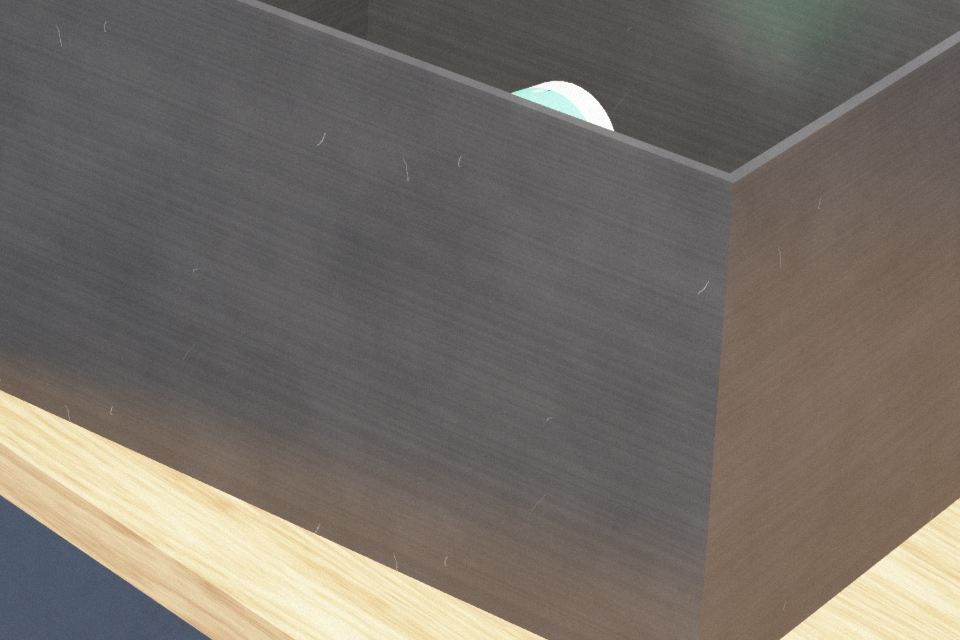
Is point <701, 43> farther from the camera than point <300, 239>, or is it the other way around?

point <701, 43>

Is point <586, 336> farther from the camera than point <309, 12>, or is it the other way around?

point <309, 12>

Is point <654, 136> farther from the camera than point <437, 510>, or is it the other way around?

point <654, 136>

